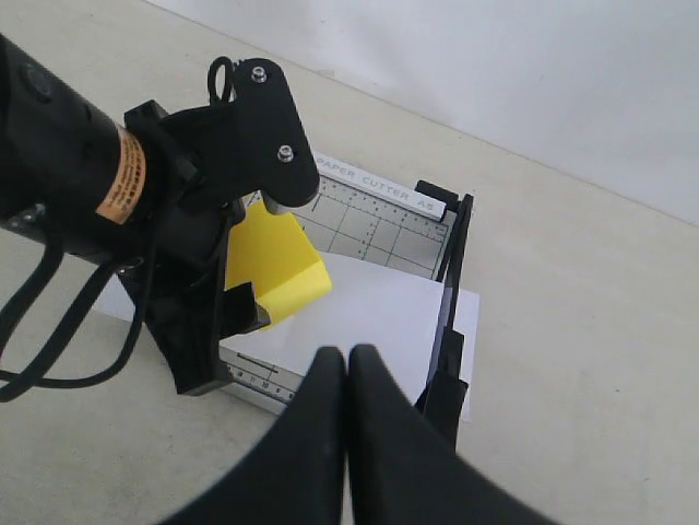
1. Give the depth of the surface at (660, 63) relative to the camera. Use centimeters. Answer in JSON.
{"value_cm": 46.4}
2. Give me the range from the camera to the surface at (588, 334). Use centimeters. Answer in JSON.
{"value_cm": 50.1}
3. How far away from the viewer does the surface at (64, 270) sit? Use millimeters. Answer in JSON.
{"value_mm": 455}
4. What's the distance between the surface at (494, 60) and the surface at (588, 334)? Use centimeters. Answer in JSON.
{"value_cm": 27.2}
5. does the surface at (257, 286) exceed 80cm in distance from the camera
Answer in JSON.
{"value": false}
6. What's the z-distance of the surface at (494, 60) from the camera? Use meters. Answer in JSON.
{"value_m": 0.523}
